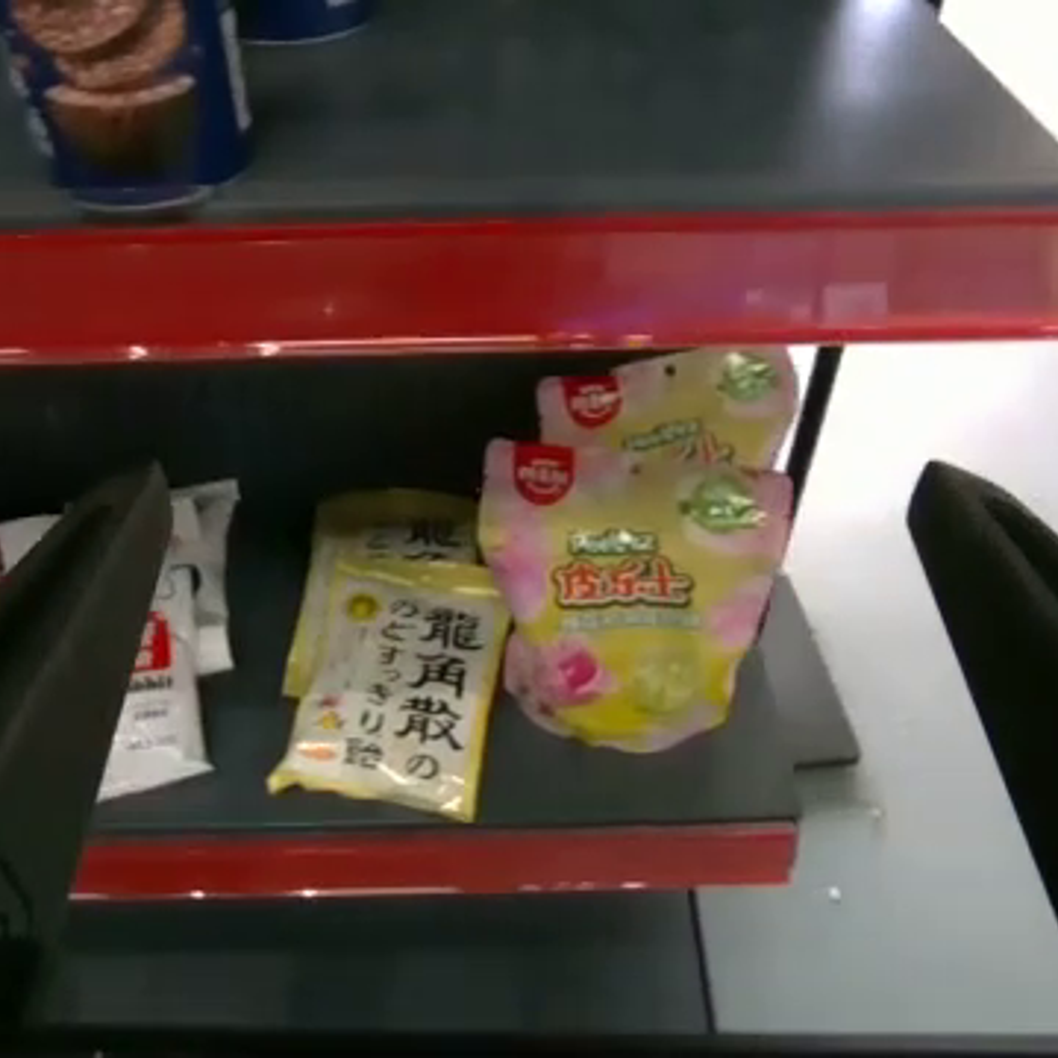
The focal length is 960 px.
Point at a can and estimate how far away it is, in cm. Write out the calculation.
Location: (121, 63)
Endpoints: (27, 107), (248, 107)
Size in pixels = 248 − 27 = 221 px
Actual size ≈ 6.4 cm
Distance from the camera = focal length × actual size / size in pixels = 960 × 6.4 / 221 = 27.8 cm
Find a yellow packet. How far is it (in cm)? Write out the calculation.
Location: (401, 689)
Endpoints: (318, 669), (492, 701)
Size in pixels = √((492 − 318)² + (701 − 669)²) = 177 px
Actual size ≈ 11.7 cm
Distance from the camera = focal length × actual size / size in pixels = 960 × 11.7 / 177 = 63.5 cm
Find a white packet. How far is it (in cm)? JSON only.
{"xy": [160, 753], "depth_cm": 61.4}
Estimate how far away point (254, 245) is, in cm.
28.1
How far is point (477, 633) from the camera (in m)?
0.666
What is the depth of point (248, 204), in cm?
29.2
